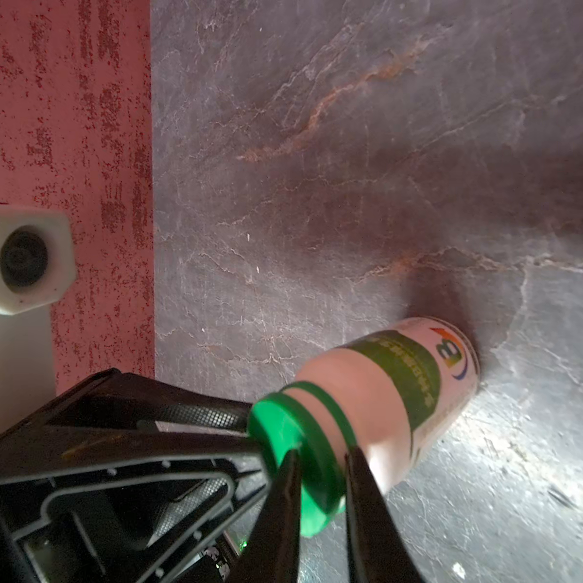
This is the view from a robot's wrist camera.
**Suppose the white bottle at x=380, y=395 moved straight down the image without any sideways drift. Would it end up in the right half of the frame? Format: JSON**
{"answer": "yes"}

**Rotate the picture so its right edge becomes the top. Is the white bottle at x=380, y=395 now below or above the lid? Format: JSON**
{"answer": "above"}

